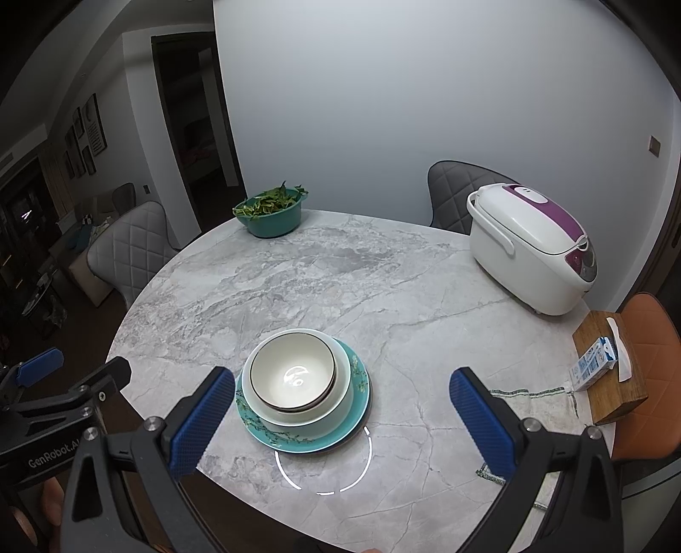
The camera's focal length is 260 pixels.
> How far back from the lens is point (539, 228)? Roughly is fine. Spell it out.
thirty-five centimetres
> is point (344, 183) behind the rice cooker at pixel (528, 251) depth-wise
yes
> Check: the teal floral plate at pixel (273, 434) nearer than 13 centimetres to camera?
no
